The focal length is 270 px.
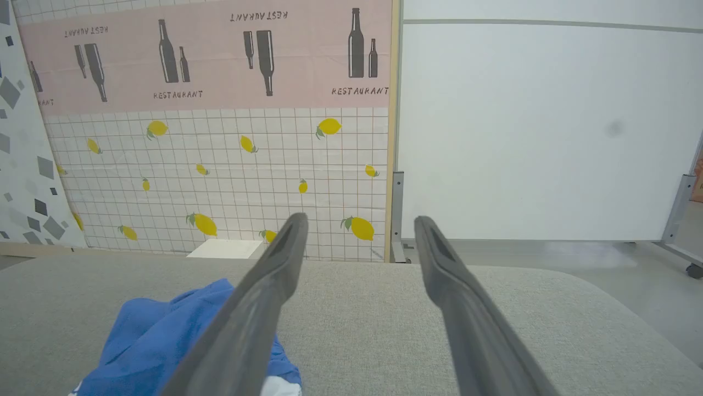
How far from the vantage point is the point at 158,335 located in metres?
0.210

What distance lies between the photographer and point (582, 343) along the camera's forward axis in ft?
0.962

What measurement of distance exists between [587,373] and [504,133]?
2.780ft

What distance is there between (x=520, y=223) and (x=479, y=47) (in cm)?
65.7

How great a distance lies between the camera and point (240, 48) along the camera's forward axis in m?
0.817

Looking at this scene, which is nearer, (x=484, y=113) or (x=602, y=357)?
(x=602, y=357)

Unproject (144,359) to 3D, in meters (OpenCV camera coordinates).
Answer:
(-0.154, 0.121, 0.195)

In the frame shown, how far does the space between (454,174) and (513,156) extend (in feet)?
0.690

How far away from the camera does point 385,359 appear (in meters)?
0.275

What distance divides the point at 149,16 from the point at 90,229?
34.18 inches

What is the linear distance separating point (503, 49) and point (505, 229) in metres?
0.643

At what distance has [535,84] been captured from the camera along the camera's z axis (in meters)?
0.887

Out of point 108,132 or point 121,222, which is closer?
point 108,132

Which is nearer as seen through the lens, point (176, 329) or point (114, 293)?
point (176, 329)

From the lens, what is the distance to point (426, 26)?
0.864 metres

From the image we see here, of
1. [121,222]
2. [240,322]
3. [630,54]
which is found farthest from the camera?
[121,222]

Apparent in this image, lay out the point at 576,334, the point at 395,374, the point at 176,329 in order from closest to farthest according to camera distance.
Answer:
the point at 176,329
the point at 395,374
the point at 576,334

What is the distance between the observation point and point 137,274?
1.436ft

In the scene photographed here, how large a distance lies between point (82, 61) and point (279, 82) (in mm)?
682

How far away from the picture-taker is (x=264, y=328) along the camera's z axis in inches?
2.74

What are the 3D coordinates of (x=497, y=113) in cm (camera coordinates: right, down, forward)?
(50.4, -28.5, 92.5)

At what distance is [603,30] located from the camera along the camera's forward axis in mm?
818

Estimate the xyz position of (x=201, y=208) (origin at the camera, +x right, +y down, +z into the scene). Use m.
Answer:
(-0.551, 0.046, 0.998)
